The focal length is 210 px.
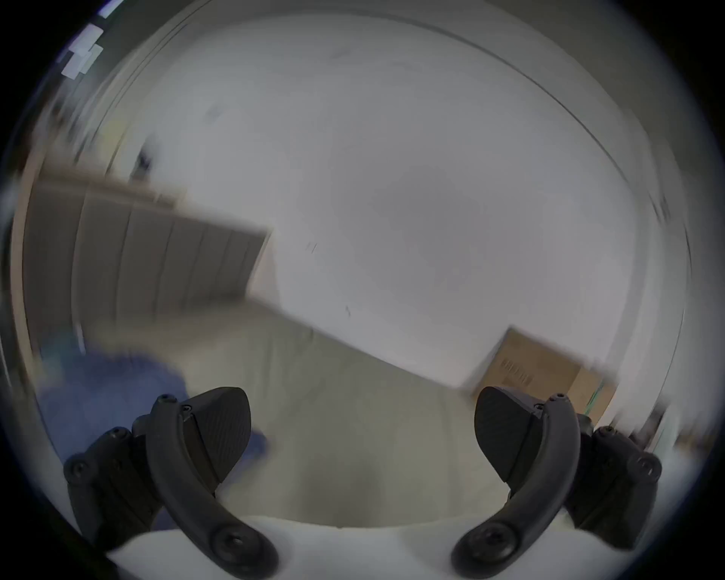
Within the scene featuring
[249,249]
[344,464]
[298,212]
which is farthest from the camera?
[298,212]

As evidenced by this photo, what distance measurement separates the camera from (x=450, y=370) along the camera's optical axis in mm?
1138

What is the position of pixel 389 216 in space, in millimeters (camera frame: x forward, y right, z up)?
(1086, 139, 394)

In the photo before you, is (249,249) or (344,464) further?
(249,249)

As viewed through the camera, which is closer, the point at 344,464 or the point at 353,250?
the point at 344,464

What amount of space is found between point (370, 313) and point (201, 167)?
1600mm

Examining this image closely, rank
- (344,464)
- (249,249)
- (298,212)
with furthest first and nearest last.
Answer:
1. (298,212)
2. (249,249)
3. (344,464)

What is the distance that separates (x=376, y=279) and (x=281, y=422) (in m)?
0.824

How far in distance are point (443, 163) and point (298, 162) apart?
84.1 cm

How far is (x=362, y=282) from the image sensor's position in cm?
112.7

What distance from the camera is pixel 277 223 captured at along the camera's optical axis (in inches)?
44.28

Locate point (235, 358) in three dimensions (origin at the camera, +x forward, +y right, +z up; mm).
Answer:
(630, -437, -231)

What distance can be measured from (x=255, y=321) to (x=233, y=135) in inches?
51.98

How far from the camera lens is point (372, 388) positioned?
80.1 centimetres

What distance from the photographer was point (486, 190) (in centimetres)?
103.2

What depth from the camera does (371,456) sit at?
44.1 centimetres

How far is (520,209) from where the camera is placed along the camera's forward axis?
3.364 ft

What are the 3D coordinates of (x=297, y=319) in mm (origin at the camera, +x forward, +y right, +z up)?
(1164, -365, -161)

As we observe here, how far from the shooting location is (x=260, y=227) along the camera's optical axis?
1132 millimetres

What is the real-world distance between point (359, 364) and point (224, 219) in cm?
119.6

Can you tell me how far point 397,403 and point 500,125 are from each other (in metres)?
1.767

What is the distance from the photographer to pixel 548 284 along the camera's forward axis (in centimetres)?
105.4

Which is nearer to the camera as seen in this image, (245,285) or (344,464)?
(344,464)
